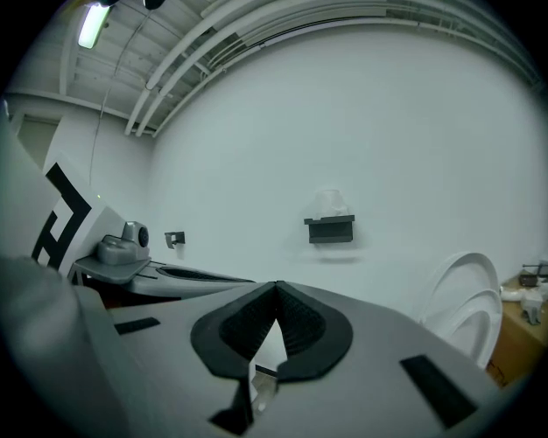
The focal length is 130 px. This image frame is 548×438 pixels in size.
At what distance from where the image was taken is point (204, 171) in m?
0.840

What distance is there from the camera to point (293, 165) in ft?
1.841

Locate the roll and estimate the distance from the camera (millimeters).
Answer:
[328,204], 413 millimeters

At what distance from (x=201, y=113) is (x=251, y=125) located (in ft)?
2.342

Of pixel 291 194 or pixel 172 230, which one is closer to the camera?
pixel 291 194

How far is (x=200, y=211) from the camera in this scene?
0.854 metres

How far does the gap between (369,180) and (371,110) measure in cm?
33.7

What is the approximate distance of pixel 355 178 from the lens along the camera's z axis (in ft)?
1.482

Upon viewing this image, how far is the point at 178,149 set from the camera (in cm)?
106.2

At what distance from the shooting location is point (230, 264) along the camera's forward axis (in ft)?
2.384

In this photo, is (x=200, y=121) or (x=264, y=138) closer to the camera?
(x=264, y=138)

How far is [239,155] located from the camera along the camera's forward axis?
0.699 m

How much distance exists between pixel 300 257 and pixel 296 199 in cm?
24.9

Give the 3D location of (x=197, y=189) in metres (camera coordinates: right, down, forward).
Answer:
(-0.557, -0.215, 0.873)

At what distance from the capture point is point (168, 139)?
1.225m

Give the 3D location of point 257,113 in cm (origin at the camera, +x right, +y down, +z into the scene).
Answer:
(-9.7, -62.2, 64.9)

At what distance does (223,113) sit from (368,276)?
4.243 feet

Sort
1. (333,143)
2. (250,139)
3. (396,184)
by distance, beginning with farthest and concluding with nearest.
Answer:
(250,139) → (333,143) → (396,184)
